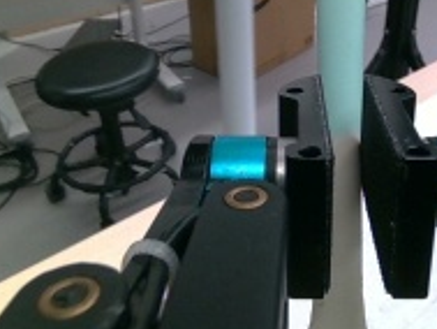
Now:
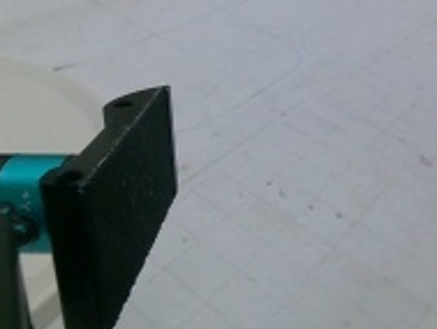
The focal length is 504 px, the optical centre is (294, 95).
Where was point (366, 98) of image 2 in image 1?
out of view
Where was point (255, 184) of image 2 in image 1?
out of view
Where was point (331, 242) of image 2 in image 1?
out of view
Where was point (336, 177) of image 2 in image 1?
out of view
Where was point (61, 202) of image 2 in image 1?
on the gripper
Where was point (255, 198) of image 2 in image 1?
out of view
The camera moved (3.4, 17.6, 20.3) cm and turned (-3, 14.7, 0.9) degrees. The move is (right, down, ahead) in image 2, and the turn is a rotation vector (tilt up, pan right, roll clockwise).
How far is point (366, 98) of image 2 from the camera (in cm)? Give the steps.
In image 1: out of view, so can't triangulate
Depth by eye ≈ 34.3 cm
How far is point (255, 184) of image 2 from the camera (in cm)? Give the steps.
In image 1: out of view, so can't triangulate
Depth by eye ≈ 25.6 cm
